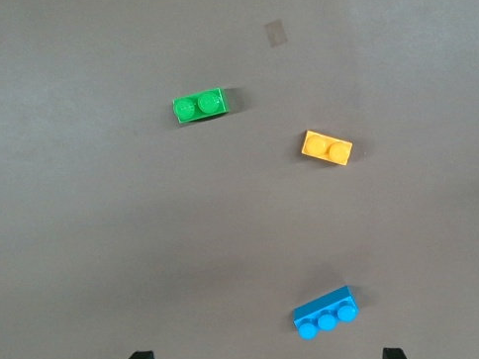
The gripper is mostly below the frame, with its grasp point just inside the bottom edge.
Prompt: What's the fingertip-to-target distance if the target is the green two-stud brick? I need it in meters. No need to be exact.
Response: 0.38

Prompt: What's the fingertip-to-target distance if the target is the yellow block? I need it in meters. No need to be exact.
Response: 0.37

